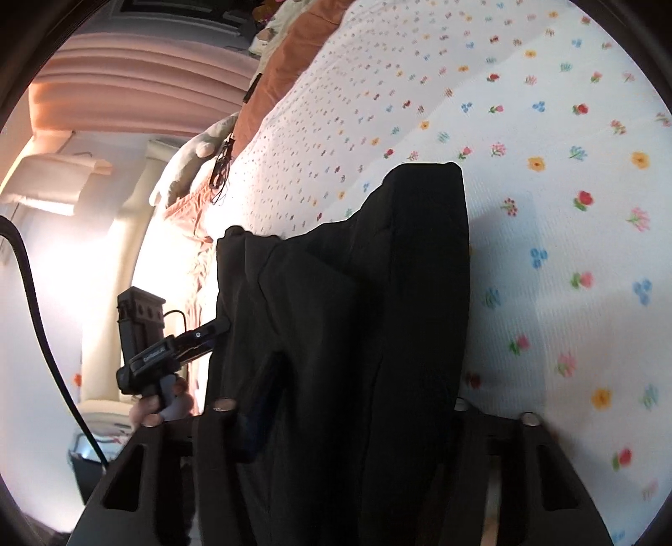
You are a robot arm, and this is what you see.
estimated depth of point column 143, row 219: 122.5 cm
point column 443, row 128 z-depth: 11.5 cm
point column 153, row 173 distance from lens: 131.5 cm
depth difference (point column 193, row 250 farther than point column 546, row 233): 106.8 cm
